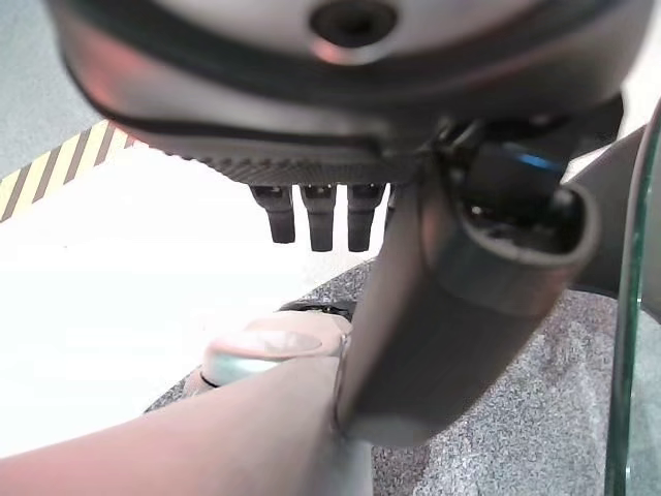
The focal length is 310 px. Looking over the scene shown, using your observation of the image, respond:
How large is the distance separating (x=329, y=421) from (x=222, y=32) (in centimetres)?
10.2

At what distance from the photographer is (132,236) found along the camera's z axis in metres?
0.530

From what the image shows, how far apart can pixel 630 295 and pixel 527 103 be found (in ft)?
0.623

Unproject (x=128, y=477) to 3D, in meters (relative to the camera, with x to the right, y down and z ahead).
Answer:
(-0.045, 0.044, 0.064)

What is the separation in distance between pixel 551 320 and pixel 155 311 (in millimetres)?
652

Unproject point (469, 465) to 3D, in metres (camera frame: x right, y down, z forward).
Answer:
(0.181, 0.303, 0.470)

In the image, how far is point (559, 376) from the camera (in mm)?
510

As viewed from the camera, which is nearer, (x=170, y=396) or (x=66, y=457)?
(x=66, y=457)

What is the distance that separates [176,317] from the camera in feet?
1.660

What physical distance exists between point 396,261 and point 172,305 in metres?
0.541

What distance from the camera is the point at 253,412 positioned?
0.096 m

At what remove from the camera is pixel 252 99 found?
0.165ft

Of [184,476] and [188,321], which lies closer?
[184,476]

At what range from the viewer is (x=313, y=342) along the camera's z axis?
22.2cm

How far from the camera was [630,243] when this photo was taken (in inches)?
7.27

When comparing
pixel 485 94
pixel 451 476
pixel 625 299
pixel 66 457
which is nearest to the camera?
pixel 485 94

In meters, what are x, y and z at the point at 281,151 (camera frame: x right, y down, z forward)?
(-0.013, -0.021, 0.061)

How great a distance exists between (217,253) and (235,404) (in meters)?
0.474

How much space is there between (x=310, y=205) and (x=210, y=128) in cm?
8.5

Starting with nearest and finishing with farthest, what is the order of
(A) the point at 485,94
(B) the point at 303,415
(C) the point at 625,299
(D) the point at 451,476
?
(A) the point at 485,94
(B) the point at 303,415
(C) the point at 625,299
(D) the point at 451,476

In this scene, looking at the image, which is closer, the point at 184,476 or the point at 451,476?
the point at 184,476

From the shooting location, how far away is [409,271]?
0.180 ft

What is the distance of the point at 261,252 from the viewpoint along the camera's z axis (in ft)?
1.758
